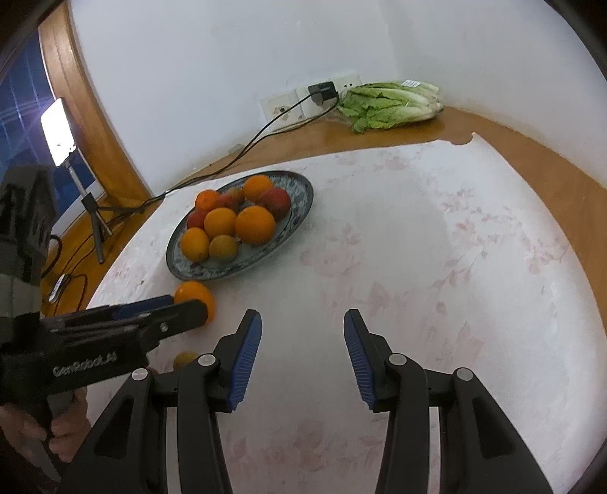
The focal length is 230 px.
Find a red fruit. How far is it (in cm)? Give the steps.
Position in the image: (275, 199)
Opposite edges: (264, 191), (288, 212)
Apparent size = √((288 − 264)² + (212 − 191)²) = 32 px
Physical size ≈ 3.2 cm
Depth = focal length × physical size ÷ apparent size = 230 × 3.2 ÷ 32 = 23.0 cm
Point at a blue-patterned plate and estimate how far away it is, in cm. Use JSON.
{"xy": [298, 186], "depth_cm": 25.0}
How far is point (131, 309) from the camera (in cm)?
14.1
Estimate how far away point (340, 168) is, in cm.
28.1
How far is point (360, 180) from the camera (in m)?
0.250
